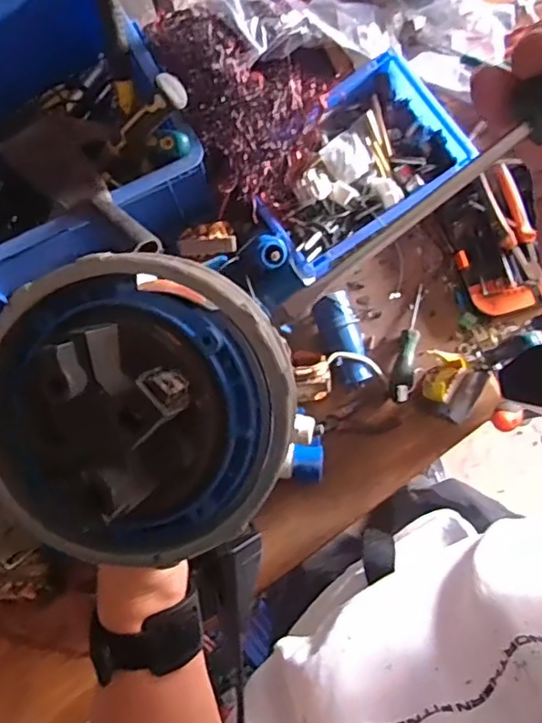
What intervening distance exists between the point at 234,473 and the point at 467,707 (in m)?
0.240

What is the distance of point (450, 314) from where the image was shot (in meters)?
0.876

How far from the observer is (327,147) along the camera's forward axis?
0.837 metres

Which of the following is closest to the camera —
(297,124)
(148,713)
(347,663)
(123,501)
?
(123,501)

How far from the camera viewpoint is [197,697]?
33.6cm

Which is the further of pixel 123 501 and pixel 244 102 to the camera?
pixel 244 102

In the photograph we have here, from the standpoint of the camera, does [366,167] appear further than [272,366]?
Yes

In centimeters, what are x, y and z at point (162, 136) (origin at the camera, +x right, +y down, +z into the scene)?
(-13.4, -28.0, 71.7)

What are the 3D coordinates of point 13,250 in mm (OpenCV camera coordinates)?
(-315, -137, 721)

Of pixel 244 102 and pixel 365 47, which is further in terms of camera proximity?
pixel 365 47

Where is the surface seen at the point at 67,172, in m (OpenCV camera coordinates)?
(-0.267, -0.251, 0.770)

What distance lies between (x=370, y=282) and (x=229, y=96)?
0.346 meters

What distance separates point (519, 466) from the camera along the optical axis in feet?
4.863

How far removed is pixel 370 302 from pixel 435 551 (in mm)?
428

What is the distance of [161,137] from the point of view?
2.363ft

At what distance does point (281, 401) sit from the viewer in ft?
0.657

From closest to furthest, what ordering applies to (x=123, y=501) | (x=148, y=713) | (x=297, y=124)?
(x=123, y=501)
(x=148, y=713)
(x=297, y=124)

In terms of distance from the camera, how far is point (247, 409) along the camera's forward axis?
7.79 inches

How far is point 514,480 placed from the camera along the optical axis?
150.8 cm

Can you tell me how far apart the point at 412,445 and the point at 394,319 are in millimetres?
193

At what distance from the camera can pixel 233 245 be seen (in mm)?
820

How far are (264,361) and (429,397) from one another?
0.664 m

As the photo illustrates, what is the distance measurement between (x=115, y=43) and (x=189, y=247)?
0.276 meters
